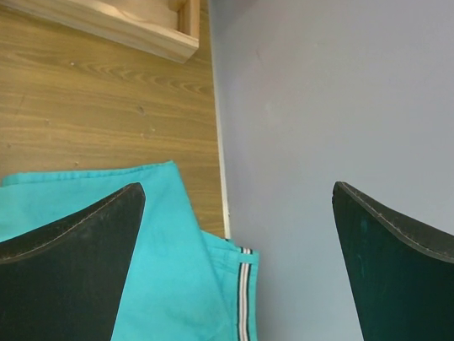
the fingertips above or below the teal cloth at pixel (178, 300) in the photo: above
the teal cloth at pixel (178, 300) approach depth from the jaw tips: 1.3 inches
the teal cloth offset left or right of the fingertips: 3.1 inches left
